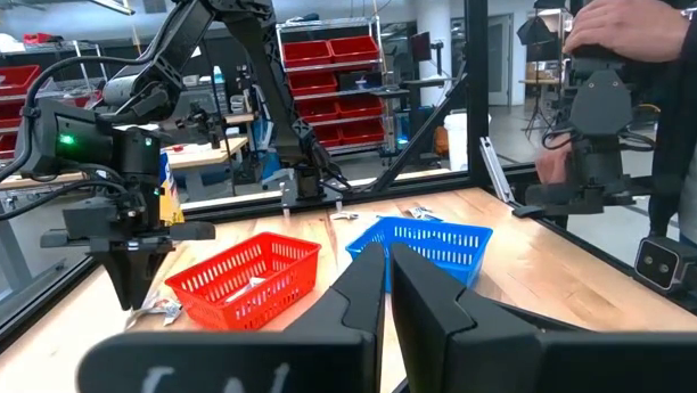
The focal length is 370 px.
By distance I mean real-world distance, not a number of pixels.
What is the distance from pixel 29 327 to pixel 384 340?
45.6cm

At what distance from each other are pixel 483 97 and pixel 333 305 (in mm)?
781

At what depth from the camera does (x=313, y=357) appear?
35 millimetres

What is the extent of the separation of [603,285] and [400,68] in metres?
3.271

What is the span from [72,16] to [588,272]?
13.123 ft

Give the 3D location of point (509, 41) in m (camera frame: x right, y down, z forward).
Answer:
(1.504, -1.444, 3.391)

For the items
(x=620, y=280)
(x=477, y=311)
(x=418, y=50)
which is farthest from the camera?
(x=418, y=50)

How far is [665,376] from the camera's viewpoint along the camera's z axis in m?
0.035

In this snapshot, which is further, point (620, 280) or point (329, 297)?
point (620, 280)

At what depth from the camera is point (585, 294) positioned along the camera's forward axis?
40.1cm

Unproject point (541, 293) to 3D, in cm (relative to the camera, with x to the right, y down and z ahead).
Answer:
(21.9, 11.0, 41.2)

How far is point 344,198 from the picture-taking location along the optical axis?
793mm

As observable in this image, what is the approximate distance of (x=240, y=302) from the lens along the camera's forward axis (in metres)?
0.373

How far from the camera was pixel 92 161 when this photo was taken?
0.384 m

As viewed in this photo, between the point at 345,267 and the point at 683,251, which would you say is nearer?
the point at 683,251

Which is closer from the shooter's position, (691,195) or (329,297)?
(329,297)

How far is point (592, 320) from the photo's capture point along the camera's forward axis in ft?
1.181

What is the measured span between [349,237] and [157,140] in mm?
320

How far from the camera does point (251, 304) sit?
1.261ft

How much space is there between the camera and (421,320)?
7.3 cm

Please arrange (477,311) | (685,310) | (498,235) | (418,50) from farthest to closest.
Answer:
(418,50) > (498,235) > (685,310) > (477,311)

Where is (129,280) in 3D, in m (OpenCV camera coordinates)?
(-0.245, 0.094, 0.413)

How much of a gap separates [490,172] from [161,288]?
0.614 m
